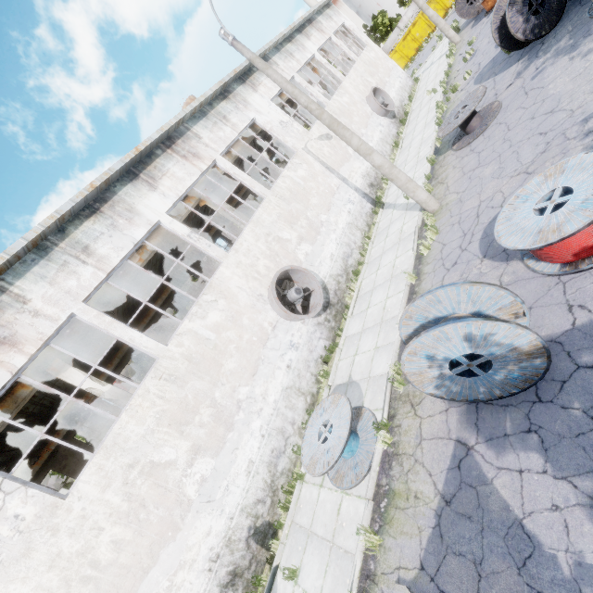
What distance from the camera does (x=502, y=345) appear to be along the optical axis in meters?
4.34

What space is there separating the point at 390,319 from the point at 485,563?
6.14 m

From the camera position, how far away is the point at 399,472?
609 centimetres

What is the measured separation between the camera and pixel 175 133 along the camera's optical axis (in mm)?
12188

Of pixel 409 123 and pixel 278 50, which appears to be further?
pixel 409 123

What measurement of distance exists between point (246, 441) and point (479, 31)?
26.3 meters

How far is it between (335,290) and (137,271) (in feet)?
27.8

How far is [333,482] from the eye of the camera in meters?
7.55

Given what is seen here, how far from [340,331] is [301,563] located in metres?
7.13

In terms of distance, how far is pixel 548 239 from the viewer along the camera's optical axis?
499 centimetres

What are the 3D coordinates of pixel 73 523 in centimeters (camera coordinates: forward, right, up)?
(675, -507, -518)

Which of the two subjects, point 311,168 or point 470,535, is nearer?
point 470,535

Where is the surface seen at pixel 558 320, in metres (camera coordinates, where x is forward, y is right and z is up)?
(5.04, 4.45, -0.40)

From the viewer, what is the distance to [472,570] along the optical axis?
13.8 feet

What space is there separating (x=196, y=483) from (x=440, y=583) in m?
6.16

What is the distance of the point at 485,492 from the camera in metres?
4.58

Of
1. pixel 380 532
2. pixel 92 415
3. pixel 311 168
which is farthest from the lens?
pixel 92 415

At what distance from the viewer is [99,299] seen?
11.3m

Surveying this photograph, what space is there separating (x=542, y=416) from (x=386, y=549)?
143 inches

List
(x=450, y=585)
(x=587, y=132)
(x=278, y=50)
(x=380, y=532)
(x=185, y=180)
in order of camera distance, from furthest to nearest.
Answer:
1. (x=278, y=50)
2. (x=185, y=180)
3. (x=587, y=132)
4. (x=380, y=532)
5. (x=450, y=585)

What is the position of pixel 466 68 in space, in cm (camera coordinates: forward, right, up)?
(1675, 961, 1290)

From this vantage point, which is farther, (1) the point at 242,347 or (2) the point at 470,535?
(1) the point at 242,347

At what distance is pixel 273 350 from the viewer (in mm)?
10625
